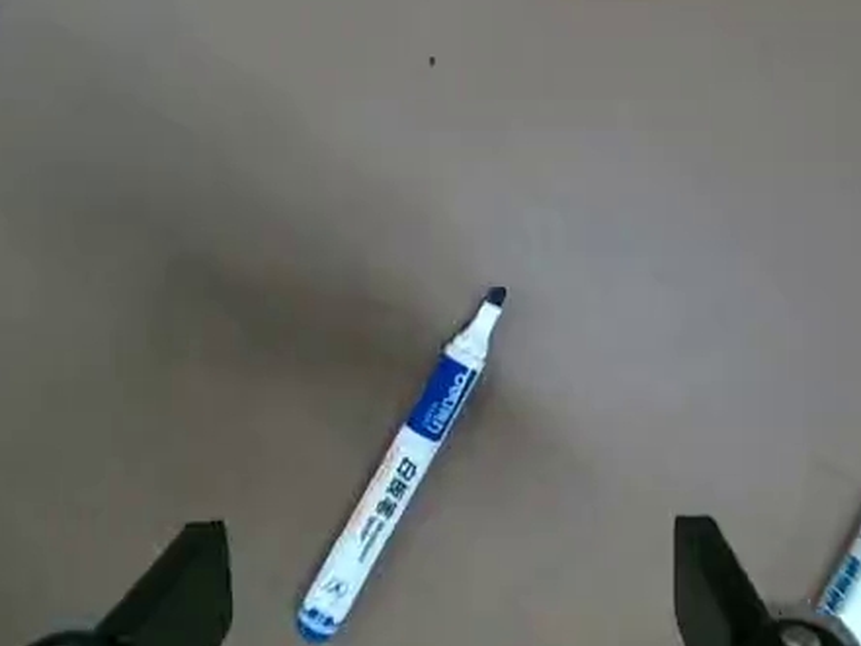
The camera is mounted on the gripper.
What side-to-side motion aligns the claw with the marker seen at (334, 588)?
Left: 0.048 meters.
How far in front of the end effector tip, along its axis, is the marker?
0.092 meters.
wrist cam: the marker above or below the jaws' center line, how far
Down: 0.068 meters.
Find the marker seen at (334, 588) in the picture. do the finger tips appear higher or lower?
Higher.
